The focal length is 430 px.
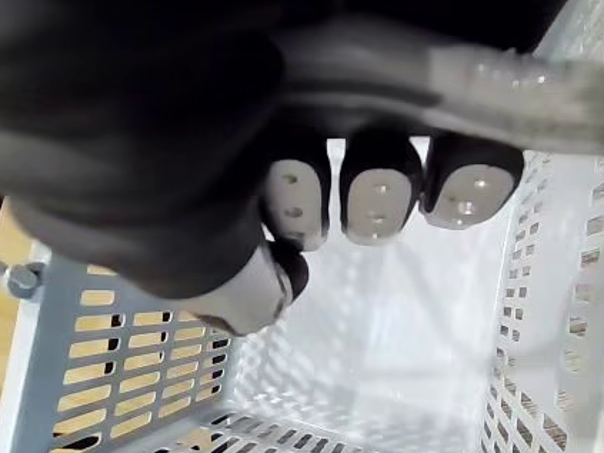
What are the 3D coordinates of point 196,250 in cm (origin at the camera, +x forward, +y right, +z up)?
(7.2, -1.8, -0.4)

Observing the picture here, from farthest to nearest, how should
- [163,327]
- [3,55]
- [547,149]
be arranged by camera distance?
[163,327]
[547,149]
[3,55]

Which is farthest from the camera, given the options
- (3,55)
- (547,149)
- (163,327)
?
(163,327)

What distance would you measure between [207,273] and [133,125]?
0.04 metres

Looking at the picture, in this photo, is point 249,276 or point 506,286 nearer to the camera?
point 249,276

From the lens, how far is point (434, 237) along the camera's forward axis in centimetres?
33.4

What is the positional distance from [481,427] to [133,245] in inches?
12.38

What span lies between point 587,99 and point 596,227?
0.11m

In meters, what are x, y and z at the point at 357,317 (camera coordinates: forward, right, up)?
(0.357, 0.047, -0.077)

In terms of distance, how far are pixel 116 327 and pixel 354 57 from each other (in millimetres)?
246

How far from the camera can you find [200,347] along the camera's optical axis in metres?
0.34

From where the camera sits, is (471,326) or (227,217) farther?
(471,326)

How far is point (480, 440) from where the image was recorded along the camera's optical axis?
296mm

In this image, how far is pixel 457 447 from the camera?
1.001ft

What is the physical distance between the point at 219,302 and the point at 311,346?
283mm

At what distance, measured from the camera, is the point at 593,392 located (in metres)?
0.13

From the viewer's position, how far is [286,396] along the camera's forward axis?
35.0 cm

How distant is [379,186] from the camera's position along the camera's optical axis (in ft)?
0.29

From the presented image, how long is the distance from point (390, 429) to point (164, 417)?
170 mm

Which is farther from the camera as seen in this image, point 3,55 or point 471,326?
point 471,326

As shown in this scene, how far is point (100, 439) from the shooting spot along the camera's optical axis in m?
0.25

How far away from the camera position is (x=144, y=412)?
11.02 inches

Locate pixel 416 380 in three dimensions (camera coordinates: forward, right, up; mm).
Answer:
(328, 89, -120)
